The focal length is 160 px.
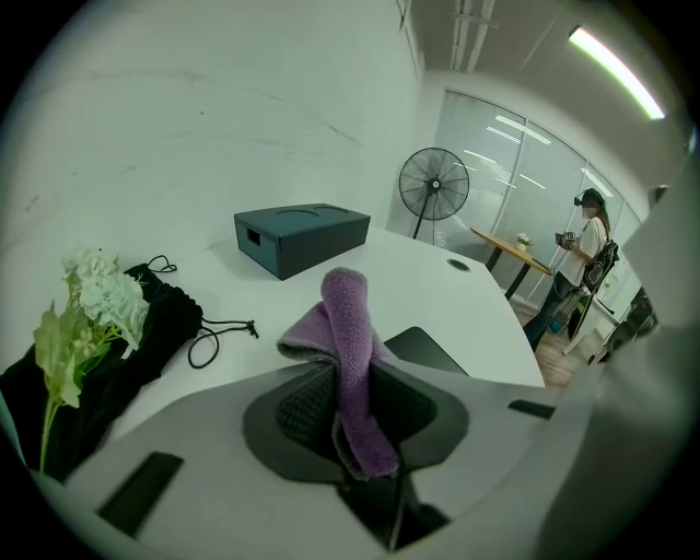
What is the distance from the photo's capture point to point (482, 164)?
143.9cm

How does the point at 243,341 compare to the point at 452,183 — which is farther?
the point at 452,183

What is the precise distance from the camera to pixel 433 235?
82.69 inches

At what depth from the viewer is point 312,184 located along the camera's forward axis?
0.469 meters

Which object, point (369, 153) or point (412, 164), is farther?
point (412, 164)

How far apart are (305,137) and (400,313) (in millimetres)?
498

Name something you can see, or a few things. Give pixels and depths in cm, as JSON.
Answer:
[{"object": "purple cloth", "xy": [351, 361], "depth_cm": 9.1}, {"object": "notebook", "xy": [429, 349], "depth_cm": 14.5}]

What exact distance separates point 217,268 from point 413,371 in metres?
0.294

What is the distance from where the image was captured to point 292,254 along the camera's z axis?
222 millimetres

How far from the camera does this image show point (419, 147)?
162.9cm

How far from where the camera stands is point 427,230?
2102 mm

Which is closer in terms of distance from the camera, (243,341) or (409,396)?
(409,396)

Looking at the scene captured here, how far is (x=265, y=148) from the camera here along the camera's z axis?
278 mm

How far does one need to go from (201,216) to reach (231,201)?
66 millimetres

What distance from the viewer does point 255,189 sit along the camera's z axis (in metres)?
0.307

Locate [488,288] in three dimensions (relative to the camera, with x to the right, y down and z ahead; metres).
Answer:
(0.316, 0.018, 0.314)

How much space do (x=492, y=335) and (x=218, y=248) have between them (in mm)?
494

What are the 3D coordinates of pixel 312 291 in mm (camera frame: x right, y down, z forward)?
(-51, 15, 218)
